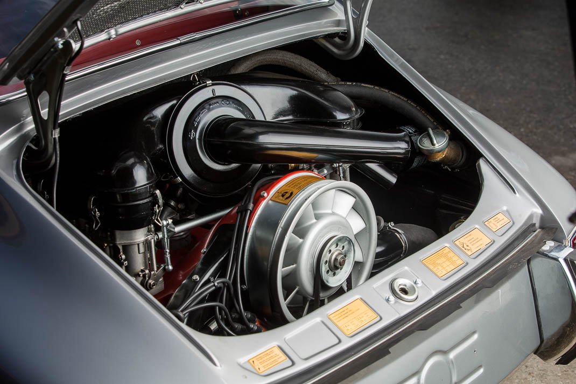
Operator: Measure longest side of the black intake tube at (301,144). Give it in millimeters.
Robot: about 396 millimeters
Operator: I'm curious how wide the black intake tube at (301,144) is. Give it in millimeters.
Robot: about 73 millimeters
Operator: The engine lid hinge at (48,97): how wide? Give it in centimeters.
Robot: about 5.0 centimeters
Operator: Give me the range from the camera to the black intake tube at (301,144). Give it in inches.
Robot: about 65.5 inches
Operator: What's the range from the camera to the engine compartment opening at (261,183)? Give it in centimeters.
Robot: about 168.9 centimeters
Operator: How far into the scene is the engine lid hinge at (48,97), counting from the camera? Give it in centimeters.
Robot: about 152.2 centimeters
